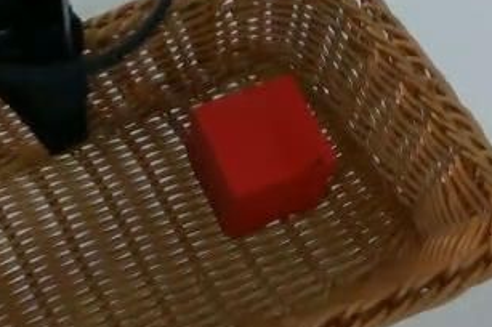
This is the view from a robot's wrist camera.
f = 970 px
**For a robot that picked up the basket @ [491, 194], which way would it carry it to reach the red cube @ [262, 153], left or right in the frame?
A) left
B) right**
A

**I need to know whether the red cube @ [262, 153] is too wide for fingers that open to 6 cm. Is it?
A) Yes
B) No**
A

